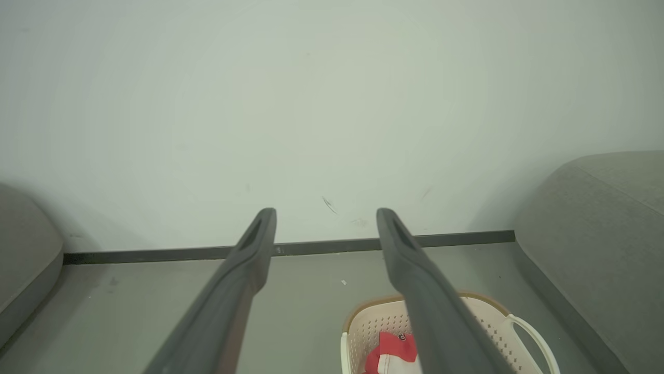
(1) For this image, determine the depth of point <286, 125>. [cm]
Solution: Approximately 57.1 cm.
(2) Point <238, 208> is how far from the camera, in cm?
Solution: Approximately 68.3 cm.
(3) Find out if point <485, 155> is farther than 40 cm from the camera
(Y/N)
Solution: Y.
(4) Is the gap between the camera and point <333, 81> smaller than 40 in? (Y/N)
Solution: Y.
